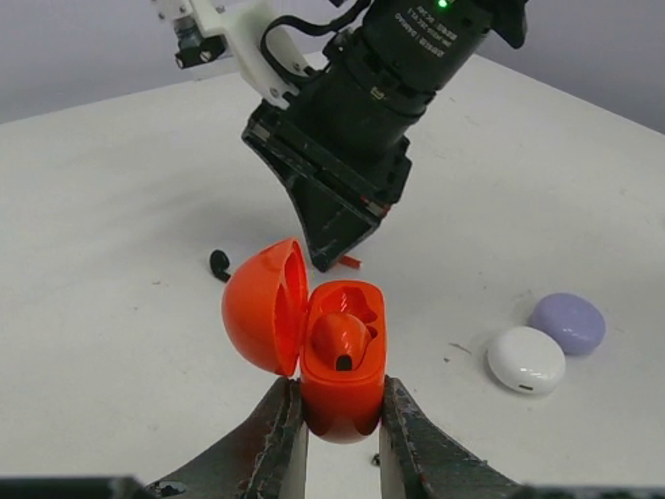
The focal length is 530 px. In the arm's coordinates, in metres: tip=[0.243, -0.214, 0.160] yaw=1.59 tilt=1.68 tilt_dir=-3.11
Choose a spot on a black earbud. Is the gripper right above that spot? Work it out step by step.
Black earbud: at (219, 263)
Going straight down, the gripper lands at: (344, 390)
Gap right in the picture ≈ -0.083 m
Gap up in the picture ≈ 0.212 m
Picture right, in the arm's axes = (cos(yaw), sin(yaw)) = (cos(1.59), sin(1.59)) = (-0.019, 1.000)
Picture up, in the arm's axes = (-sin(yaw), cos(yaw)) = (-1.000, -0.019)
Move = gap right * picture right + gap up * picture up = -0.083 * (-0.019, 1.000) + 0.212 * (-1.000, -0.019) = (-0.210, -0.087) m
Goal = tip + move = (0.243, -0.214) + (-0.210, -0.087) = (0.033, -0.301) m
Distance to move = sqrt((-0.210)^2 + (-0.087)^2) = 0.227 m
Lined up (within 0.02 m)? 0.227 >= 0.02, so no
